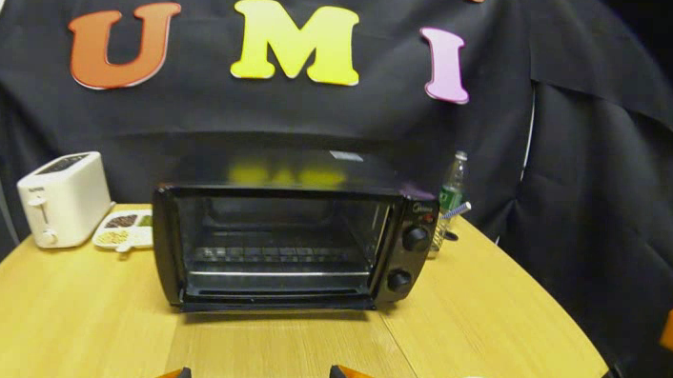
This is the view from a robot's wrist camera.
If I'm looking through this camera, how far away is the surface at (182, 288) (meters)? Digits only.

0.302

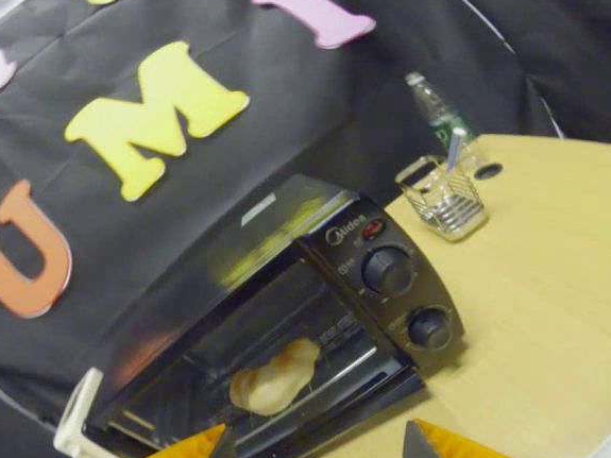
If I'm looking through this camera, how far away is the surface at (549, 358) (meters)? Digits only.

0.201

